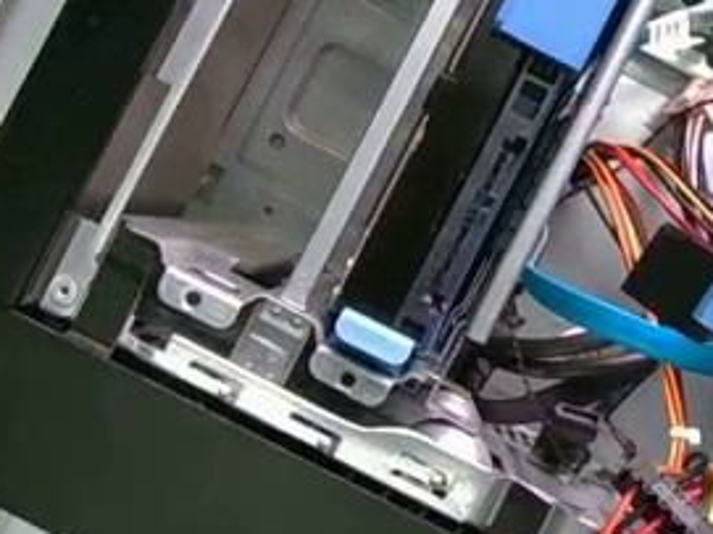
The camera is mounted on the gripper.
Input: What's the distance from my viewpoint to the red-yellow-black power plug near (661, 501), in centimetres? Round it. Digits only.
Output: 20
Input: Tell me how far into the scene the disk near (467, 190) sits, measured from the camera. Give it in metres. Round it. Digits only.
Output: 0.22
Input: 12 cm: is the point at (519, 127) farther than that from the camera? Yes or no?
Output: yes
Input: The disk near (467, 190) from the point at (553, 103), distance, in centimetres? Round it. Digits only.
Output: 3
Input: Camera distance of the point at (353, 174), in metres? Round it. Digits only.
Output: 0.22
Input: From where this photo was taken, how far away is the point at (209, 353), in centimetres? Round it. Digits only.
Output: 21
